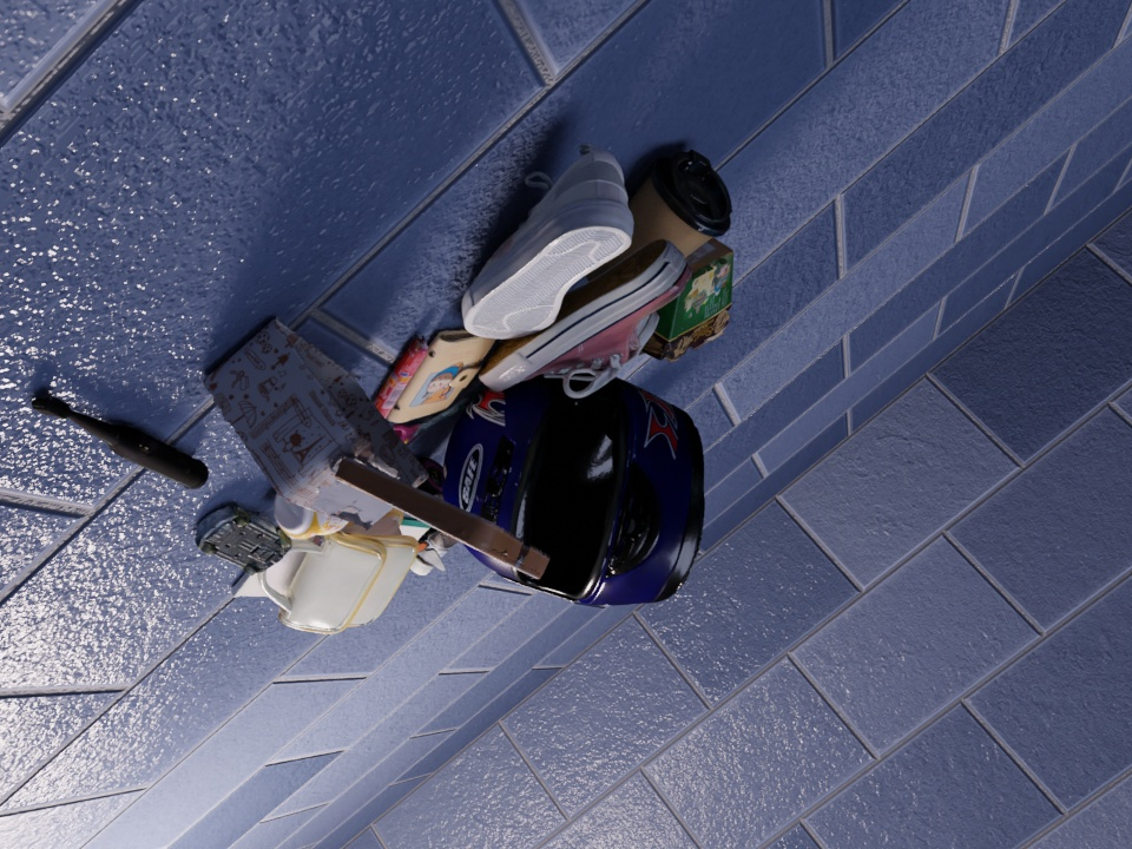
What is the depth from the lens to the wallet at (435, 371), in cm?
106.0
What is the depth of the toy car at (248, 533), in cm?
106.2
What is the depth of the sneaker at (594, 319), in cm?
102.0
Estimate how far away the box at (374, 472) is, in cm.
84.8
